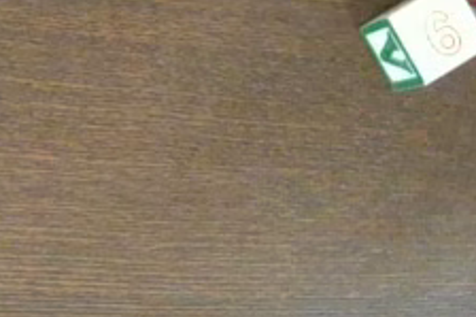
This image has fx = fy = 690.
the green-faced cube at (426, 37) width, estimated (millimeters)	38
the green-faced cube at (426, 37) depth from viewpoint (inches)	10.1
